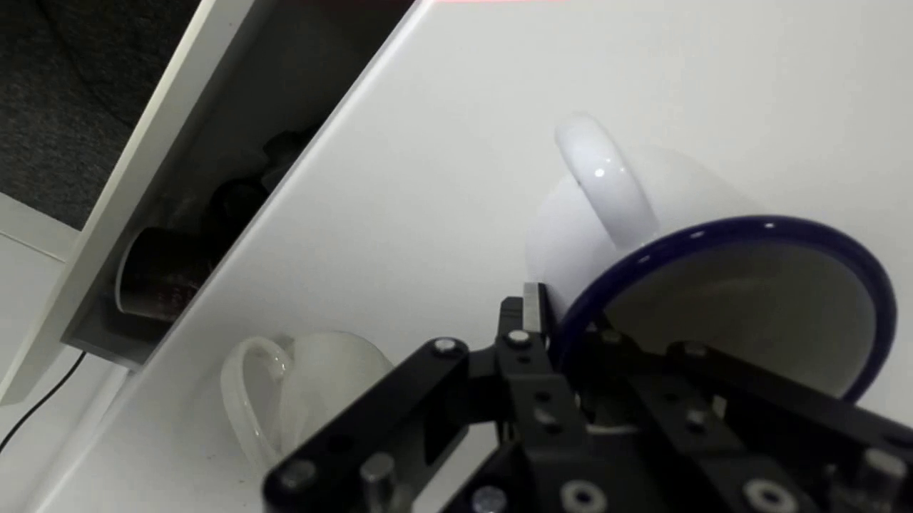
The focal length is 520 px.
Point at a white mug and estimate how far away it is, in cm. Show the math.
Position in the image: (337, 365)
Edge pixels: (231, 425), (345, 333)
Size in the image = √((345 − 231)² + (425 − 333)²) = 146 px
Real size ≈ 8.4 cm
Distance = focal length × real size ÷ size in the image = 520 × 8.4 ÷ 146 = 29.9 cm
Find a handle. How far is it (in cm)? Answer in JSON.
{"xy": [261, 451], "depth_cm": 26.0}
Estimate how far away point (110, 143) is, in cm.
118.3
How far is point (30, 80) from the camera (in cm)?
109.0
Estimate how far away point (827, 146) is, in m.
0.27
